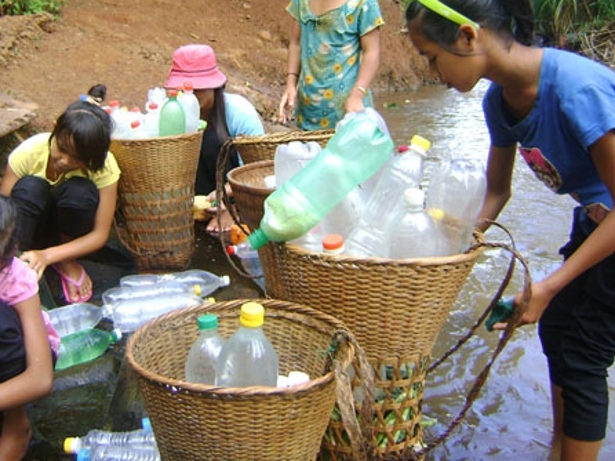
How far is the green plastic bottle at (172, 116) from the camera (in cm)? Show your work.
Edge pixels: (172, 91), (172, 136)
Real size ≈ 19.9 cm
Apparent size = 136 − 91 = 45 px
Focal length ≈ 730 px
Depth = focal length × real size / apparent size = 730 × 19.9 / 45 = 322.8 cm
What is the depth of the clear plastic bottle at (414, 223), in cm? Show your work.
Edge pixels: (413, 188), (413, 259)
Real size ≈ 18.7 cm
Apparent size = 259 − 188 = 71 px
Depth = focal length × real size / apparent size = 730 × 18.7 / 71 = 192.3 cm
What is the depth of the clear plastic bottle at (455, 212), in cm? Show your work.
Edge pixels: (455, 158), (455, 254)
Real size ≈ 27.3 cm
Apparent size = 254 − 158 = 96 px
Depth = focal length × real size / apparent size = 730 × 27.3 / 96 = 207.6 cm
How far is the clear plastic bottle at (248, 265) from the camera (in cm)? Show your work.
Edge pixels: (227, 247), (265, 287)
Real size ≈ 24.1 cm
Apparent size = √((265 − 227)² + (287 − 247)²) = 55 px
Depth = focal length × real size / apparent size = 730 × 24.1 / 55 = 319.9 cm
